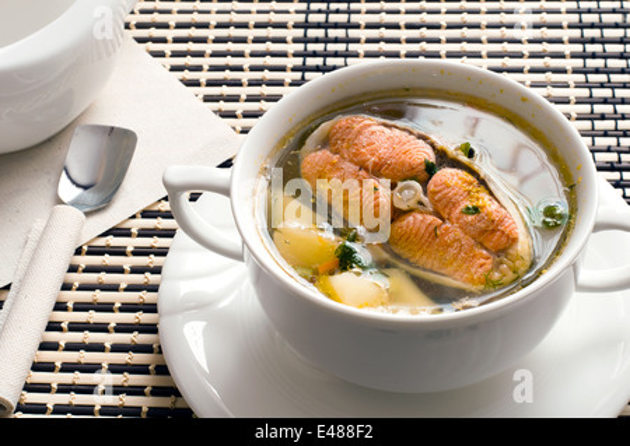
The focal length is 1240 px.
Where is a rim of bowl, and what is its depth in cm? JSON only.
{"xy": [417, 319], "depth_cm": 36.1}
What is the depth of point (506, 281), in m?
0.392
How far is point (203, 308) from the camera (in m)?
0.431
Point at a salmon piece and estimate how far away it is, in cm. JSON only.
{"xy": [381, 148], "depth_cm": 42.0}
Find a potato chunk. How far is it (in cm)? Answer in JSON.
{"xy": [353, 290], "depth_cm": 38.9}
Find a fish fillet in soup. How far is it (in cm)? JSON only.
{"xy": [416, 209], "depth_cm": 40.4}
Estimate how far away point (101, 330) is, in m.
0.460
